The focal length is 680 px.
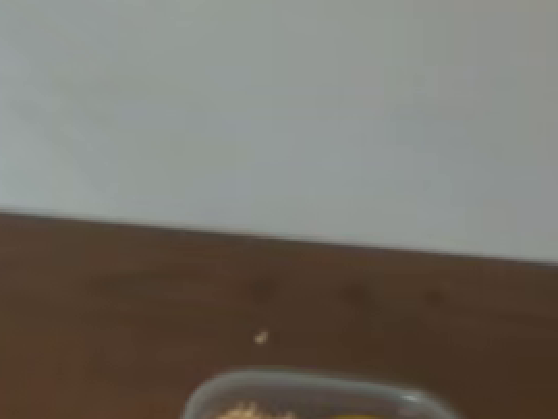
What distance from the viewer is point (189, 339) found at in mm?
536

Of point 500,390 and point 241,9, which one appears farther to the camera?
point 241,9

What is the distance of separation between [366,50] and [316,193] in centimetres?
14.8

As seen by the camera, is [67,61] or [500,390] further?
[67,61]

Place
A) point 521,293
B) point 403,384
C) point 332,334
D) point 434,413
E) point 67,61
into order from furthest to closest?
point 521,293 > point 67,61 > point 332,334 > point 403,384 > point 434,413

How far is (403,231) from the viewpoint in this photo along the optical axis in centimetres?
68.3

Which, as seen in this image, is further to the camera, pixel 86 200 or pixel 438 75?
pixel 86 200

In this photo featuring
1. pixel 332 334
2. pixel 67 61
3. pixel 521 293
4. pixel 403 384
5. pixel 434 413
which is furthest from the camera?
pixel 521 293

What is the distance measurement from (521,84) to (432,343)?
0.806 ft

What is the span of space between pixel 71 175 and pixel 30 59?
119 mm

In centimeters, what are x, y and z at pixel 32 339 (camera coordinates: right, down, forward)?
(-19.2, 10.0, 51.9)

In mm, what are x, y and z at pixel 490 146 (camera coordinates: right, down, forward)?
(198, -60, 640)

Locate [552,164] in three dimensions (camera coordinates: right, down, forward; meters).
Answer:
(0.259, -0.043, 0.650)

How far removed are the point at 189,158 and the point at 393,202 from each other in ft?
0.664

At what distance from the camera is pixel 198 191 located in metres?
0.659

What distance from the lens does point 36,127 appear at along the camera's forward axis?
62.5cm

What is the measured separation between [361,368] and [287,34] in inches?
11.31

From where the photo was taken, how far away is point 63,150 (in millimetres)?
636

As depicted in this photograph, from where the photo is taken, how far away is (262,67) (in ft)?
1.971

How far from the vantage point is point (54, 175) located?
2.127ft

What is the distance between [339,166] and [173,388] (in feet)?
0.884

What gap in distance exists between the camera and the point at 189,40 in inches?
23.12

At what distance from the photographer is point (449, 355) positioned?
55.3cm
